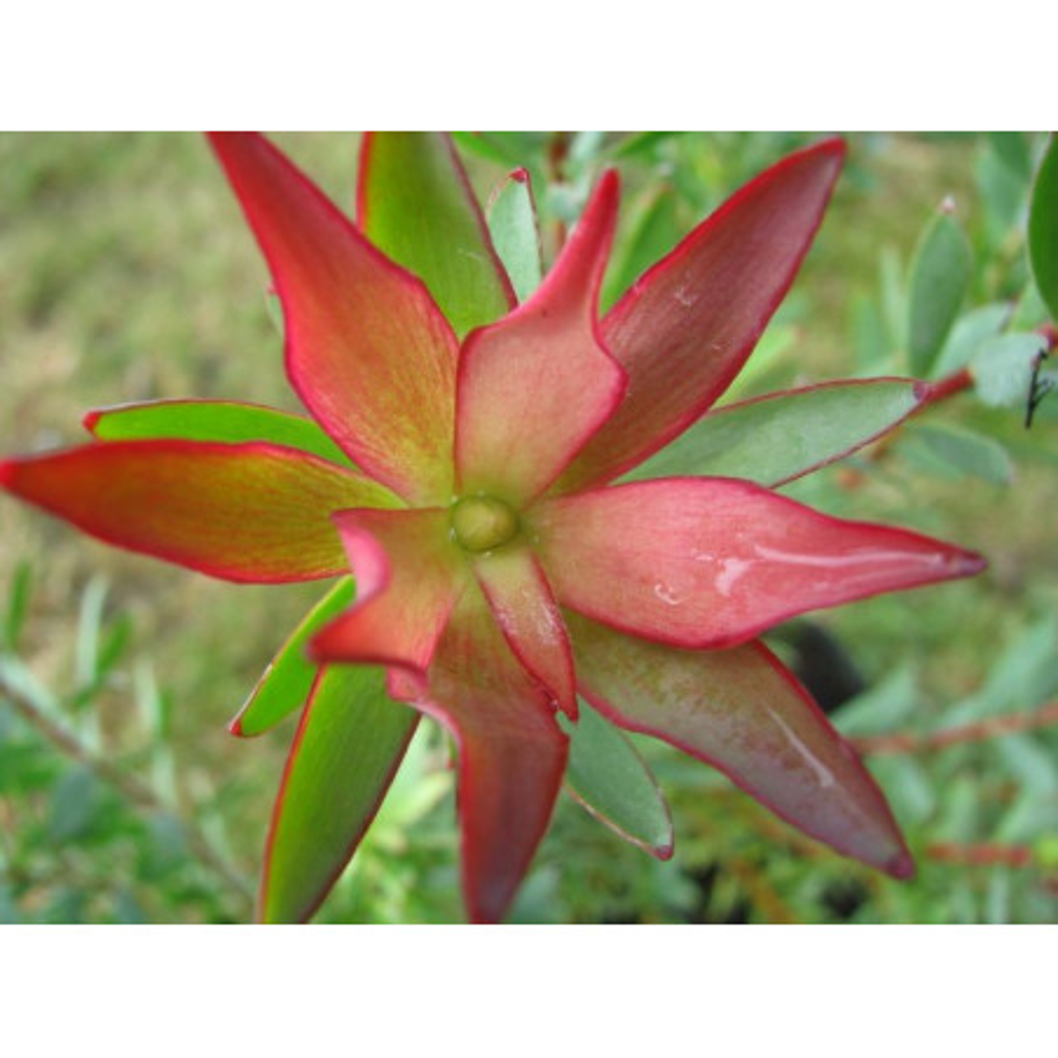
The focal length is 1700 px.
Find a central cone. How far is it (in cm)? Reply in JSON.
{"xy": [483, 523], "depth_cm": 19.5}
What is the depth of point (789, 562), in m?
0.181
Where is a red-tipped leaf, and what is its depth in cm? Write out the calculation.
Pixel: (722, 558)
Endpoints: (544, 553), (979, 567)
Apparent size = √((979 - 544)² + (567 - 553)²) = 435 px
True size ≈ 4.8 cm
Distance from the camera = focal length × true size / apparent size = 1700 × 4.8 / 435 = 18.8 cm
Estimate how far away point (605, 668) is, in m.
0.195
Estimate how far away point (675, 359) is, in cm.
19.4
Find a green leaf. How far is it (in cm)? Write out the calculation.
Pixel: (785, 431)
Endpoints: (626, 476), (921, 396)
Apparent size = √((921 - 626)² + (476 - 396)²) = 306 px
True size ≈ 3.5 cm
Distance from the camera = focal length × true size / apparent size = 1700 × 3.5 / 306 = 19.4 cm
